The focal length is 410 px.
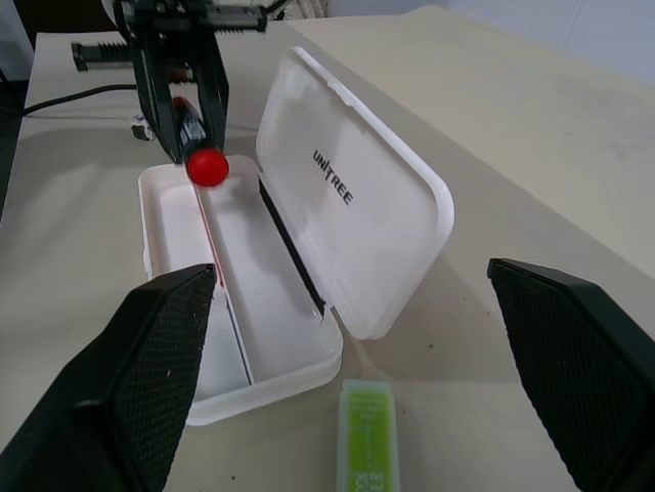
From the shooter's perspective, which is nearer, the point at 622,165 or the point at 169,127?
the point at 169,127

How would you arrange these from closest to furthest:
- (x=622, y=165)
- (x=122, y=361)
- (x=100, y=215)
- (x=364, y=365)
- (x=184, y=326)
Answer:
(x=122, y=361) → (x=184, y=326) → (x=364, y=365) → (x=100, y=215) → (x=622, y=165)

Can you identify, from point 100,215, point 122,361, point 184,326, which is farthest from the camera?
point 100,215

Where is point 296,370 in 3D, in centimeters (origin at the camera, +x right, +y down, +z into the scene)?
(-1.3, 6.3, 20.4)

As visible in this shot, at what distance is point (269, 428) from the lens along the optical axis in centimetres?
18.4

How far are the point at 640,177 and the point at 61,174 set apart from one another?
1.656 ft

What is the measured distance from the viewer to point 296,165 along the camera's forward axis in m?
0.255

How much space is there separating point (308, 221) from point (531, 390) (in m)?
0.170

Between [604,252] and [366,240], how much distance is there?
0.218 metres

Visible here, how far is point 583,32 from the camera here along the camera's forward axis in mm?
603

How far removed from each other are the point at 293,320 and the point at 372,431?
7.9cm

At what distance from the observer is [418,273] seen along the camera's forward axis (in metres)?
0.161

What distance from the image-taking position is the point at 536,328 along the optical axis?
81 mm

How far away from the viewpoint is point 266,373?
0.663 ft

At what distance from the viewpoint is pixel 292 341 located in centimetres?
22.0

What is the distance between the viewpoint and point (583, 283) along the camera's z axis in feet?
0.247

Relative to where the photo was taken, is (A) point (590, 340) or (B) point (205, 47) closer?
(A) point (590, 340)

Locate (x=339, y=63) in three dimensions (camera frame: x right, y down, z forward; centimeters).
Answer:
(2.4, -24.6, 54.4)

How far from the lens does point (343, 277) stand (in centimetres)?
20.6

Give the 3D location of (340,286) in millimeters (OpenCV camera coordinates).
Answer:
(10, 21, 208)

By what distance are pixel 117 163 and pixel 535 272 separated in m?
0.336

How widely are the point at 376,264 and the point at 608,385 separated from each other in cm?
12.5
